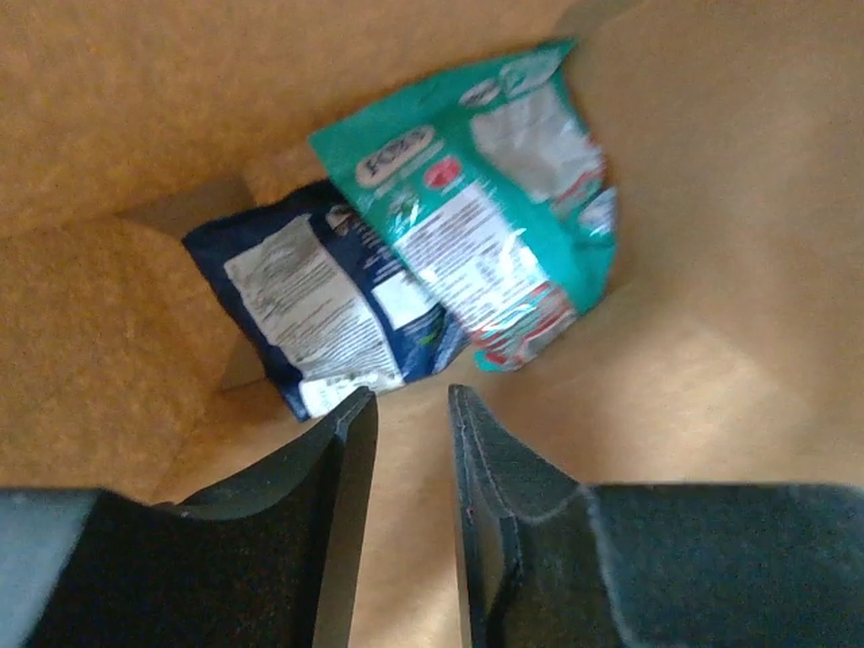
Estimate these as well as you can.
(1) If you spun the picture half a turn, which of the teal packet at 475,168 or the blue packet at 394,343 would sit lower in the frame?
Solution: the teal packet
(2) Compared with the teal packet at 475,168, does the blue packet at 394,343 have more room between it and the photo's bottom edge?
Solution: no
